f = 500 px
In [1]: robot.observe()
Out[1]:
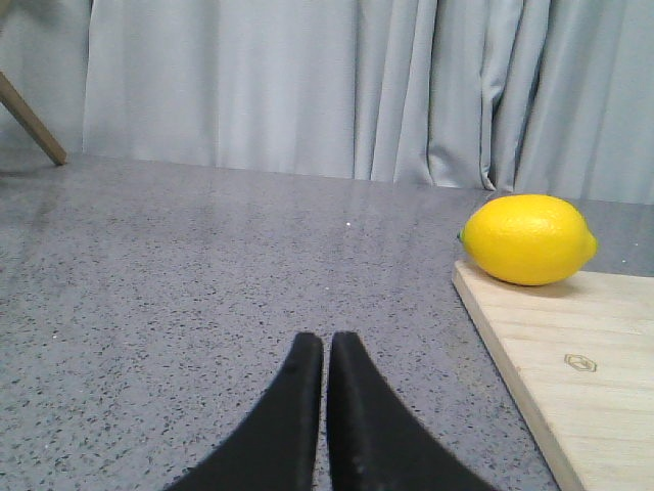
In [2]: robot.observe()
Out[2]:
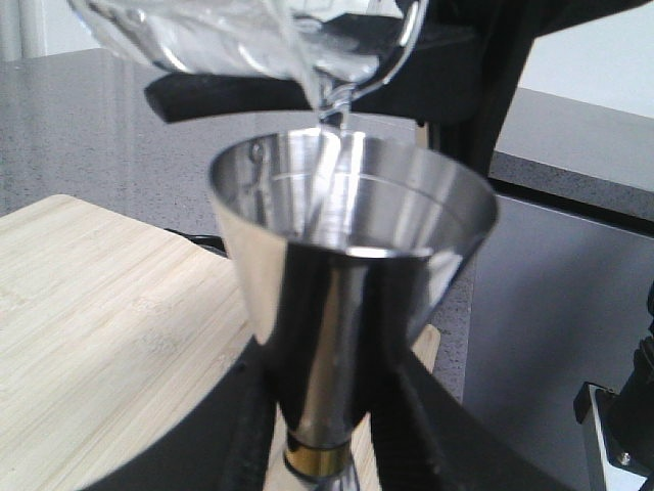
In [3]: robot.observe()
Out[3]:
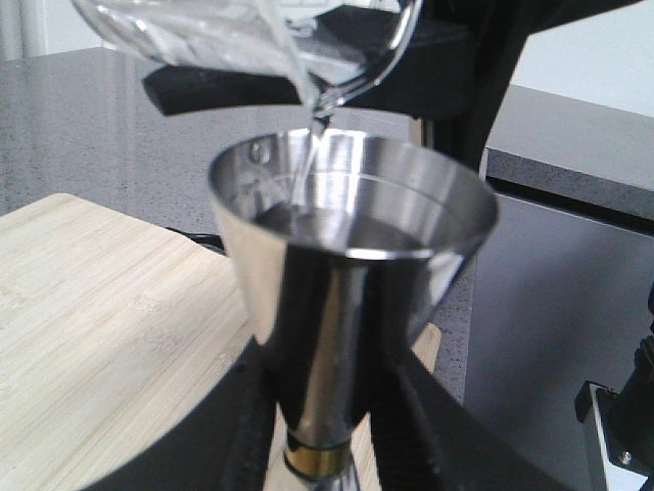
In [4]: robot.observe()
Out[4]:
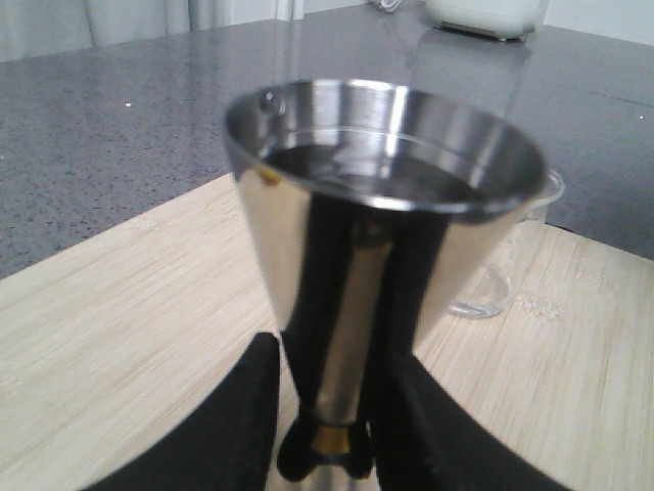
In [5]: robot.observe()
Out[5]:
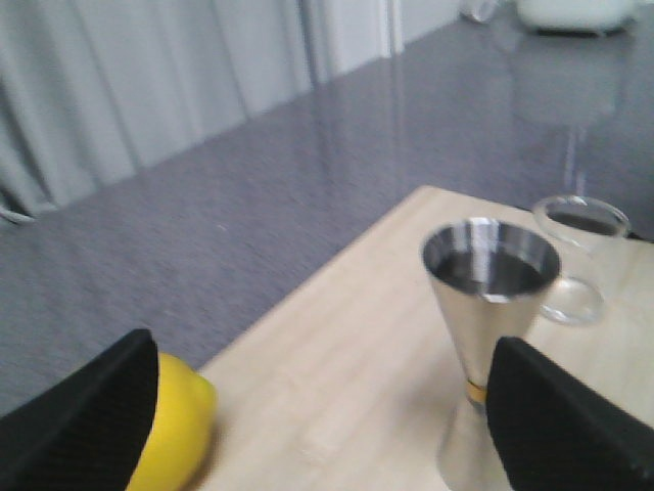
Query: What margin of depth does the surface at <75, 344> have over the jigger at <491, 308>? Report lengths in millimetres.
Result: Around 188 mm.
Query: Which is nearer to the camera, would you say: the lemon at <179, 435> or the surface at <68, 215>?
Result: The lemon at <179, 435>.
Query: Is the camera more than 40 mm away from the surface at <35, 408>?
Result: Yes.
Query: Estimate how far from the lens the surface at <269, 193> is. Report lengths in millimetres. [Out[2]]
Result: Around 97 mm.
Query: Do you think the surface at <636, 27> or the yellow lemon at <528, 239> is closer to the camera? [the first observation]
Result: The yellow lemon at <528, 239>.
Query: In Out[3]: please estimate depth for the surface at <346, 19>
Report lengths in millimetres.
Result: Around 113 mm.
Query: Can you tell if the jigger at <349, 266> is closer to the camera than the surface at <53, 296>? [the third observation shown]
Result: Yes.
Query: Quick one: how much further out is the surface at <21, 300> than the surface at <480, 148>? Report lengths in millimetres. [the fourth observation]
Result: Around 106 mm.
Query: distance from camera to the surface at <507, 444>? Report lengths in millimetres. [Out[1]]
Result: Around 241 mm.
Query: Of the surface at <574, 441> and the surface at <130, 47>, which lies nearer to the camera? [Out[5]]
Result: The surface at <574, 441>.
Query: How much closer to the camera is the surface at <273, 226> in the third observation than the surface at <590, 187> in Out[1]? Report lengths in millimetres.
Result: 664 mm.
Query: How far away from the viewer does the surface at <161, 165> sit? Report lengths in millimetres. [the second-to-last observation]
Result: Around 347 mm.
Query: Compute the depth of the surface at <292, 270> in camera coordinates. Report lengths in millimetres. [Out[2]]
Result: Around 64 mm.
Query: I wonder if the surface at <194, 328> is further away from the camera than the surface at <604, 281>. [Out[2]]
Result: No.
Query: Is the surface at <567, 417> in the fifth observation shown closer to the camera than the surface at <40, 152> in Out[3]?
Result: Yes.
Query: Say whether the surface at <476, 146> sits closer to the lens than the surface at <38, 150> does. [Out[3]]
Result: Yes.
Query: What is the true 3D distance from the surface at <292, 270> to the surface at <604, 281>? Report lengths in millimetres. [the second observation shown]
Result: Around 721 mm.
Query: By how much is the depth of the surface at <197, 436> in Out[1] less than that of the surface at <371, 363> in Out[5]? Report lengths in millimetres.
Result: 72 mm.
